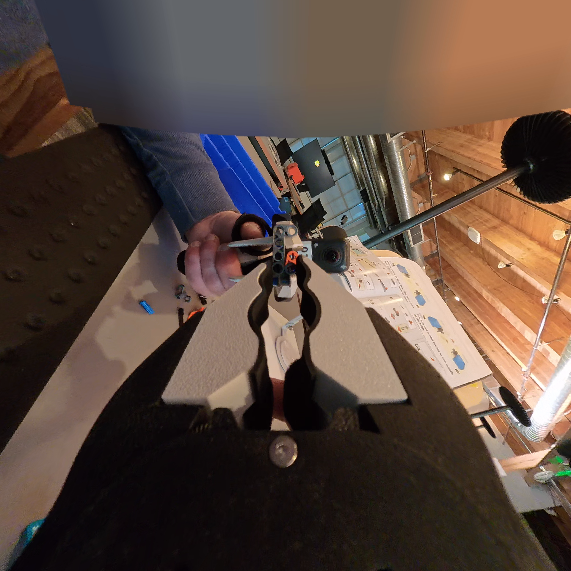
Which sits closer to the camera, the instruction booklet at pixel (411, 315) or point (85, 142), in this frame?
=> The nearer one is point (85, 142).
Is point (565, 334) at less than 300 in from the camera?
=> yes
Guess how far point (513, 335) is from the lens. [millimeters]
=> Close to 4635 mm.
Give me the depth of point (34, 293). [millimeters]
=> Somewhere near 149 mm.
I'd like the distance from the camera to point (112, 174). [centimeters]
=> Around 25.5 cm.
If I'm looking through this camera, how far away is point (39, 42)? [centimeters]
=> Close to 17.5 cm.
